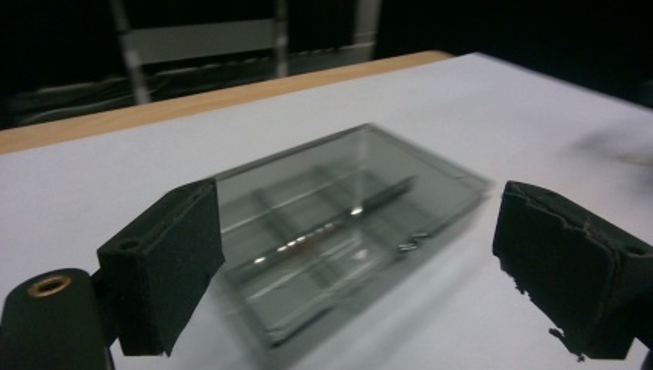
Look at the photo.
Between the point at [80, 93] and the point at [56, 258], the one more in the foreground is the point at [56, 258].
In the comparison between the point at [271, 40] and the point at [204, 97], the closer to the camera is the point at [204, 97].
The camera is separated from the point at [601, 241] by 65 mm.
